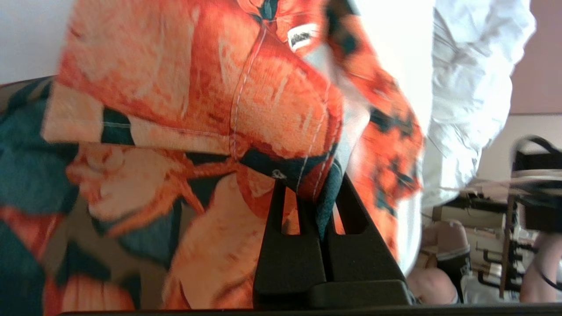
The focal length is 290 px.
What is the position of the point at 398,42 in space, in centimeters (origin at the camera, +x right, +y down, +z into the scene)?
(19.8, -20.4, 48.0)

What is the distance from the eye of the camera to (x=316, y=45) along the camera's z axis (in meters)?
0.27

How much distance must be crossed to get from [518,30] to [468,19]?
168 mm

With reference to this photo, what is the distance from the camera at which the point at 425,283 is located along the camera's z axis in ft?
4.08

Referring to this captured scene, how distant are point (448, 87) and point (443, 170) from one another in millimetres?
304

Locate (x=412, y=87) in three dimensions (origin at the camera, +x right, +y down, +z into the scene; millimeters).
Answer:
(252, -146, 547)

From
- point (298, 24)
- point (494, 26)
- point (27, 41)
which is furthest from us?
point (494, 26)

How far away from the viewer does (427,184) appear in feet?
3.65

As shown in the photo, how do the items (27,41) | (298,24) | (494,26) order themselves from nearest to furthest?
(27,41), (298,24), (494,26)

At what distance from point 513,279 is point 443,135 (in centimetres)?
71.3

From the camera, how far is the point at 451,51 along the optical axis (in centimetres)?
100.7

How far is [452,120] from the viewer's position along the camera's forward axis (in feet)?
3.33

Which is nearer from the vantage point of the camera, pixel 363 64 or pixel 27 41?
pixel 27 41

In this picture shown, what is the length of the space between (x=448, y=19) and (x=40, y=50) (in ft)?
3.89

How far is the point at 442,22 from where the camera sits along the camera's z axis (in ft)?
3.24

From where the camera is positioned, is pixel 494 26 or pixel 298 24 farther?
pixel 494 26

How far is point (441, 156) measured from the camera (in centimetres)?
105.9

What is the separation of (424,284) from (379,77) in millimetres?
1251

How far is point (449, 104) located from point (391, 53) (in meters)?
0.67

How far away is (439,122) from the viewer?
1032mm

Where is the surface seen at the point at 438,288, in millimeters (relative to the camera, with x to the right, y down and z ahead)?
(681, 548, 1224)

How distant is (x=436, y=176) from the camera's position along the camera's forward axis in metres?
1.08
